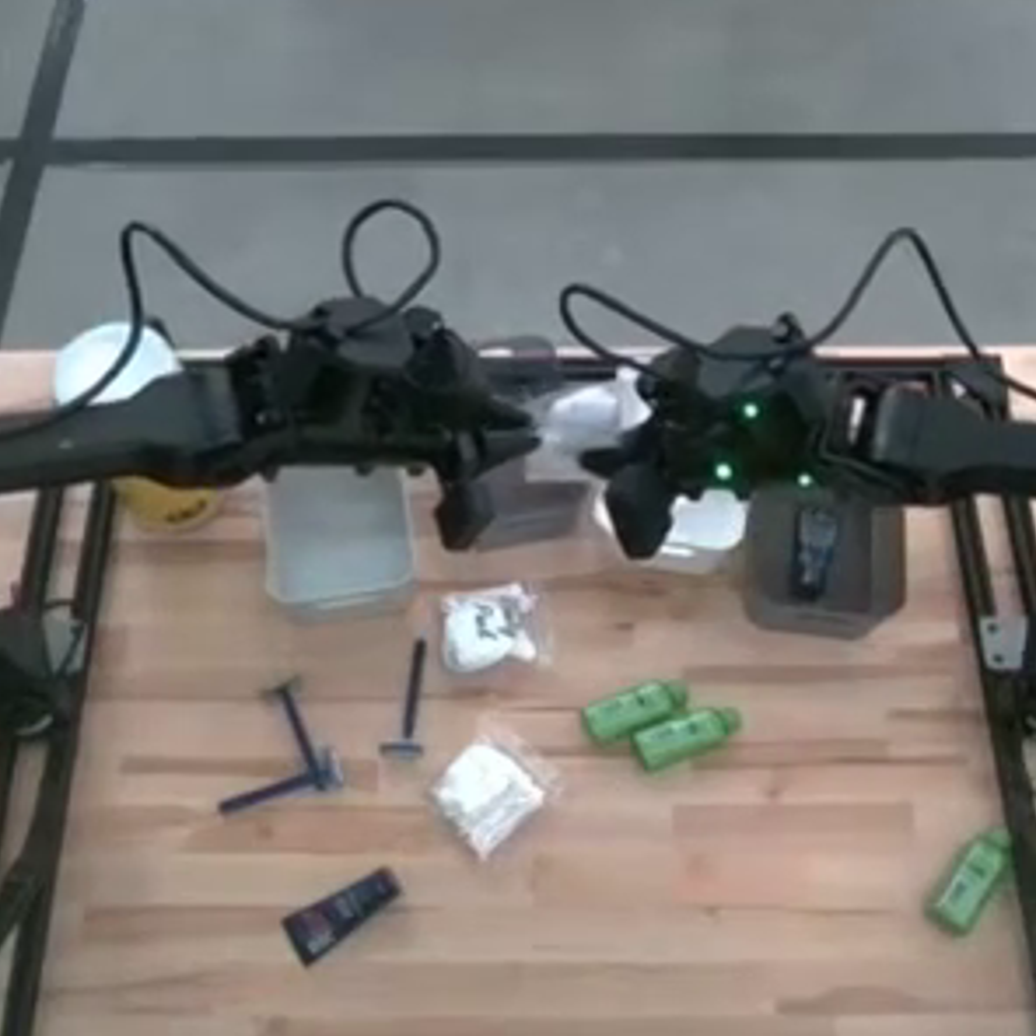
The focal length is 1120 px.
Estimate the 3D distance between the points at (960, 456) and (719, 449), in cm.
16.5
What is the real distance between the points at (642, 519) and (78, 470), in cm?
37.6
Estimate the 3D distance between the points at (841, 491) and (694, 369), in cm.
13.6
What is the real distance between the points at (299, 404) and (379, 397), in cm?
7.5
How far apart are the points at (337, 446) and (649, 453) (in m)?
0.23
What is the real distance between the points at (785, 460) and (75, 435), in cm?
47.0
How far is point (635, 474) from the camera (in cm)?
78.9
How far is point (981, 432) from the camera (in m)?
0.72
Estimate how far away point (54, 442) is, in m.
0.69
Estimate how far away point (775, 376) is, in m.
0.71
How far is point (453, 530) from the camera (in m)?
0.78
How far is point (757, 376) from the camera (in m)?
0.72
